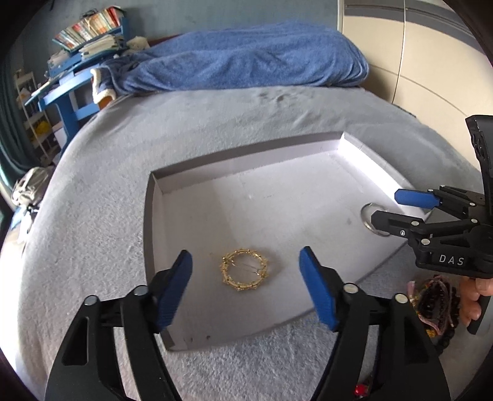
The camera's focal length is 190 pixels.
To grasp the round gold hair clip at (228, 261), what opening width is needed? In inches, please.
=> 1.5in.
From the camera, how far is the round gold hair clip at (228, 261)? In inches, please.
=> 6.1in.
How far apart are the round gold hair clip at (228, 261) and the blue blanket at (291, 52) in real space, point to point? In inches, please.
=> 38.7in.
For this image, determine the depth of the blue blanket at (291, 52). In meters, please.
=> 0.690m.
